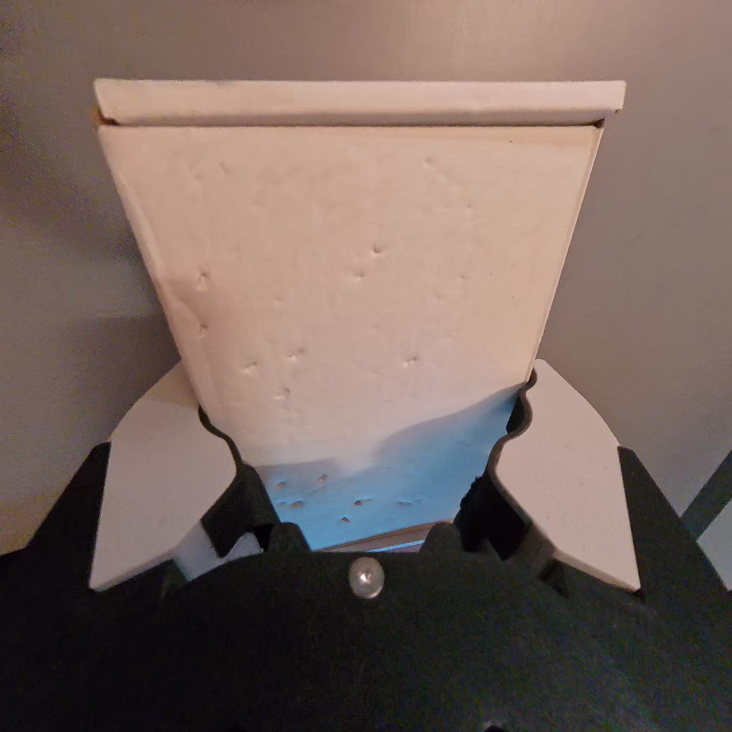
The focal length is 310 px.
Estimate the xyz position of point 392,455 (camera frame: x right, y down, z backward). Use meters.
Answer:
(0.009, 0.031, -0.107)

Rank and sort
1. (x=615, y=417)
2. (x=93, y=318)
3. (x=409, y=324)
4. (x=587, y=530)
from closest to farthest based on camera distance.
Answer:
1. (x=587, y=530)
2. (x=409, y=324)
3. (x=93, y=318)
4. (x=615, y=417)

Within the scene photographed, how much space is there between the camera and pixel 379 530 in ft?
0.422

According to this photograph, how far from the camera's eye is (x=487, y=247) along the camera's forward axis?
7.7 centimetres

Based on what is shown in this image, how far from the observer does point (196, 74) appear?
0.317 feet

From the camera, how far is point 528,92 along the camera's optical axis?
0.062 meters

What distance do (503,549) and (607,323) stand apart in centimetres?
15.7

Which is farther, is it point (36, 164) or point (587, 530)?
point (36, 164)

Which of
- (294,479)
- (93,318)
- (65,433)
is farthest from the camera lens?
(65,433)

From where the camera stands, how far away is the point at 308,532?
12.1 cm

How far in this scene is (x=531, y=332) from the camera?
0.093 meters

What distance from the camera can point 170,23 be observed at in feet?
0.297

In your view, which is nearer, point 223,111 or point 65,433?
point 223,111

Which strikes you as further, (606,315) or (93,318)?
(606,315)

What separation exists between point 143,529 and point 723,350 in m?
0.302

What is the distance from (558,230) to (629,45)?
0.098m

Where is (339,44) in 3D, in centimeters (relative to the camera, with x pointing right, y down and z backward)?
(-0.9, -10.3, -9.9)

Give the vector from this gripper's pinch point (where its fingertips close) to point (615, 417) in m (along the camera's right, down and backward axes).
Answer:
(0.169, 0.043, -0.064)

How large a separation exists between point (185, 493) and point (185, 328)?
1.48 inches

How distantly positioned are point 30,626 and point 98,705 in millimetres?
21

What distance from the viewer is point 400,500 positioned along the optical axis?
0.120 meters

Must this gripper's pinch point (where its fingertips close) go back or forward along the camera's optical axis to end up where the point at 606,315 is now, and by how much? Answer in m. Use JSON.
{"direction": "forward", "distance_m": 0.022}

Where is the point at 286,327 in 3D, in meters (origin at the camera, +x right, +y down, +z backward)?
(-0.020, -0.010, -0.077)

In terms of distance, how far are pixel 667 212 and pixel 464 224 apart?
0.466ft

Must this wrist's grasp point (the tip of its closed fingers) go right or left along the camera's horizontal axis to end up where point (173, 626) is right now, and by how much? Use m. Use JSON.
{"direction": "left", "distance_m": 0.027}

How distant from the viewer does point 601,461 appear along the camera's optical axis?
75 mm

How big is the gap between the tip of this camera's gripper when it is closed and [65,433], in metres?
0.152
